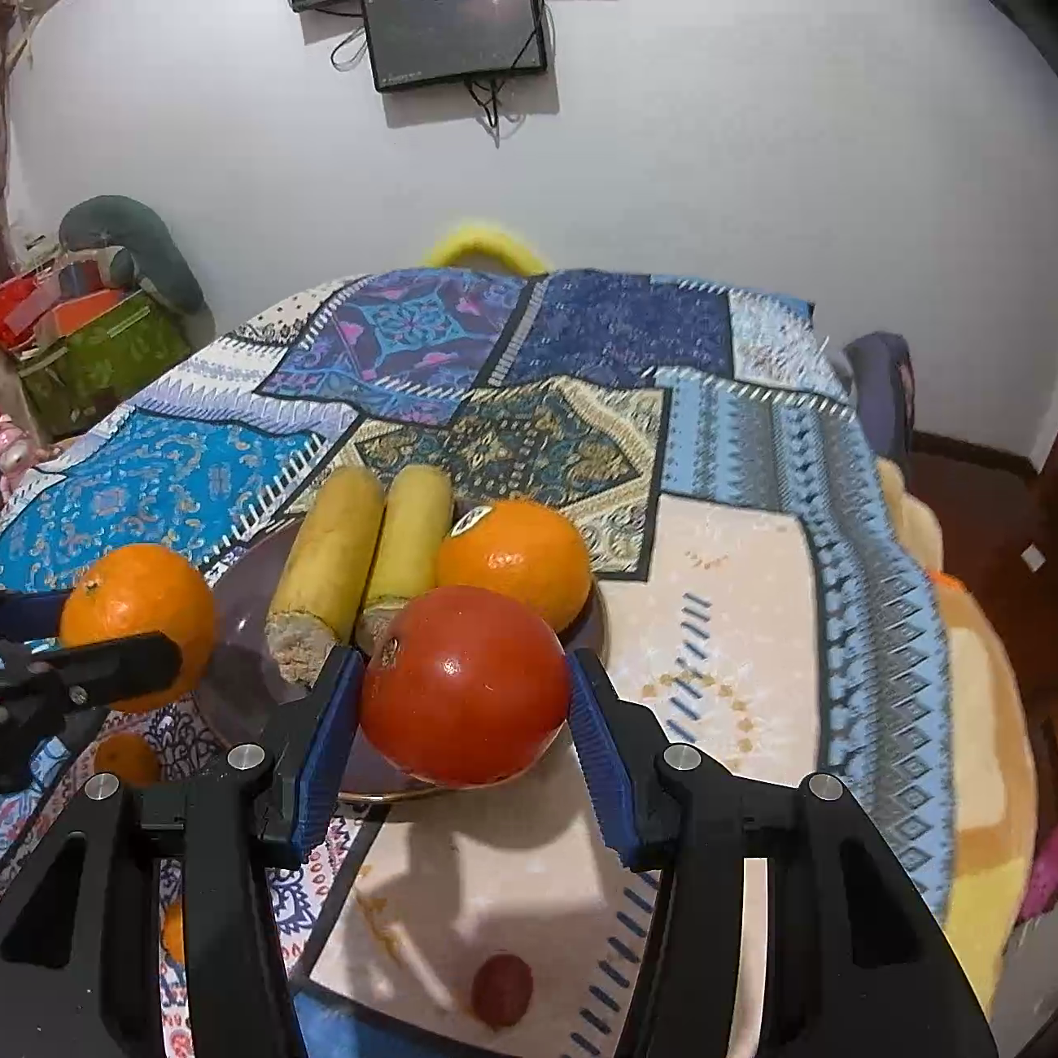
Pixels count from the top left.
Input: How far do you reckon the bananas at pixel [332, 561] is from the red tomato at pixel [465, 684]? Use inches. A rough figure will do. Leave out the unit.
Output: 4
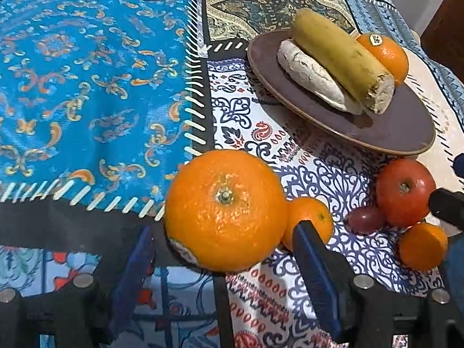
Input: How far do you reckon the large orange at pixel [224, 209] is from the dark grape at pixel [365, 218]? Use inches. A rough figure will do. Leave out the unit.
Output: 4
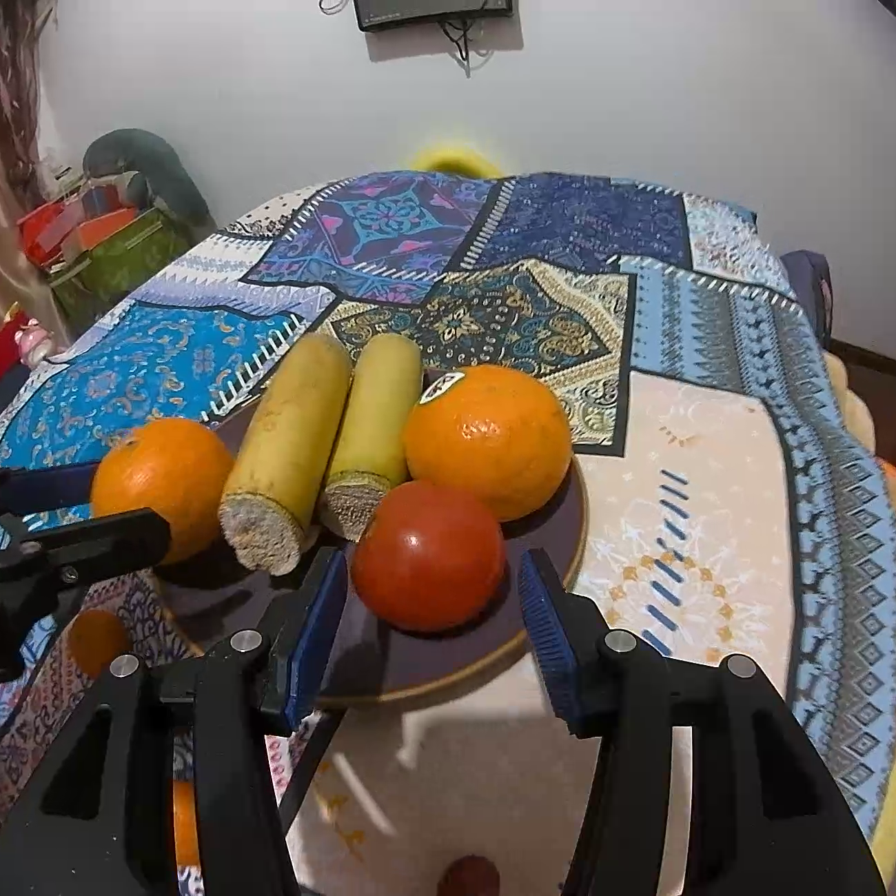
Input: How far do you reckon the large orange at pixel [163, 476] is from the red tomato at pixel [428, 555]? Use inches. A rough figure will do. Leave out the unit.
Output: 4
